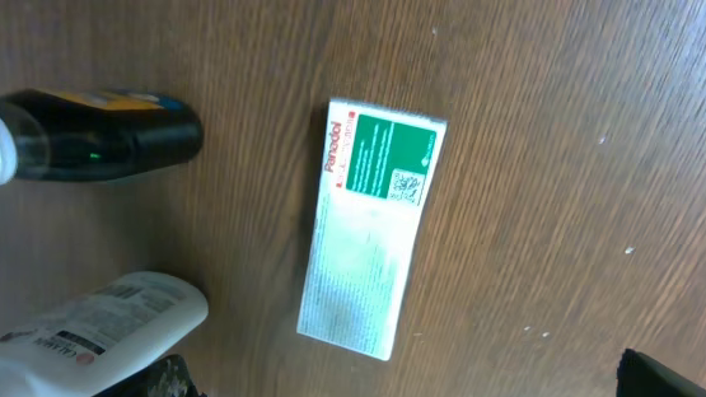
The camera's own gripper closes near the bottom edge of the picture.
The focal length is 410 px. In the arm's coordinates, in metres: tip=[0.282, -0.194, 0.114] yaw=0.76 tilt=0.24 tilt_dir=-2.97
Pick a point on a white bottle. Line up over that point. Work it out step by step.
White bottle: at (90, 342)
Spot straight below the gripper: (438, 226)
Offset right in the picture ≈ -0.151 m
Offset up in the picture ≈ -0.046 m
Picture right, in the arm's axes = (cos(yaw), sin(yaw)) = (cos(0.76), sin(0.76)) = (0.725, 0.689)
Picture up, in the arm's axes = (-sin(yaw), cos(yaw)) = (-0.689, 0.725)
Move = offset right × picture right + offset up × picture up = -0.151 × (0.725, 0.689) + (-0.046) × (-0.689, 0.725) = (-0.078, -0.137) m
Target = tip + move = (0.282, -0.194) + (-0.078, -0.137) = (0.204, -0.331) m
Distance to move = √((-0.078)² + (-0.137)²) = 0.158 m
Lined up already (within 0.02 m)? 0.158 ≥ 0.02, so no
